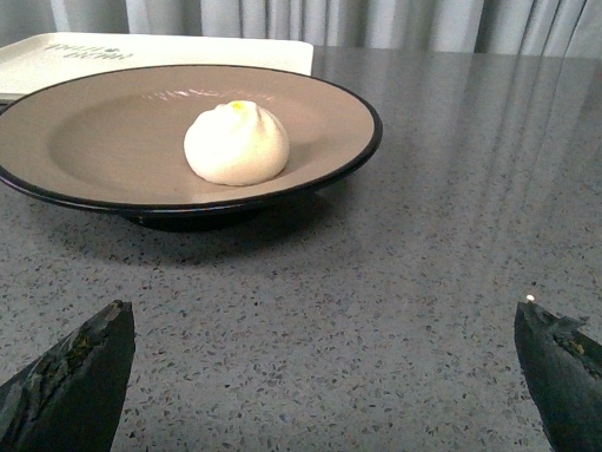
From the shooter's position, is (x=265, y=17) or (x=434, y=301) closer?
(x=434, y=301)

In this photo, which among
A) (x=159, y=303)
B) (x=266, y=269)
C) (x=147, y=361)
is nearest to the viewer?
(x=147, y=361)

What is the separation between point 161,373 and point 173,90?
23.8 cm

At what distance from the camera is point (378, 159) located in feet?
1.16

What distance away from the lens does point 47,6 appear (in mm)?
688

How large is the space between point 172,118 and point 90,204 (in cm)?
16.1

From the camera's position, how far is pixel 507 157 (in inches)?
14.48

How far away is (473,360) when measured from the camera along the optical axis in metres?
0.19

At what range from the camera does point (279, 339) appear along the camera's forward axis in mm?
195

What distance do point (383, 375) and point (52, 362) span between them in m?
0.13

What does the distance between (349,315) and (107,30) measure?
68.9 centimetres

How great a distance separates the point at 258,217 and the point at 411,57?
47.7 cm

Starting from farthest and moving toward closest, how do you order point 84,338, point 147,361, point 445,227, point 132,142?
point 132,142
point 445,227
point 147,361
point 84,338

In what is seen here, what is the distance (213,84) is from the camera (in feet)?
1.17

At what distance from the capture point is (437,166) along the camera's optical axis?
0.35 metres

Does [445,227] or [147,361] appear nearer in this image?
[147,361]

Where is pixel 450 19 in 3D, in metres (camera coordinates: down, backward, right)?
(-0.297, -0.674, 0.215)

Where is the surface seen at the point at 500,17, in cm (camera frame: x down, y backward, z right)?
(-29.9, -67.3, 28.4)

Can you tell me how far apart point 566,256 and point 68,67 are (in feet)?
1.81

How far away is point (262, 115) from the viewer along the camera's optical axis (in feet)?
0.83

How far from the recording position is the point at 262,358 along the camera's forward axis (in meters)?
0.19

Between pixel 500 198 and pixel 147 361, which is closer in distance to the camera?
pixel 147 361

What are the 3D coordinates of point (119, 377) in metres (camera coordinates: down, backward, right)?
(0.029, -0.091, -0.036)
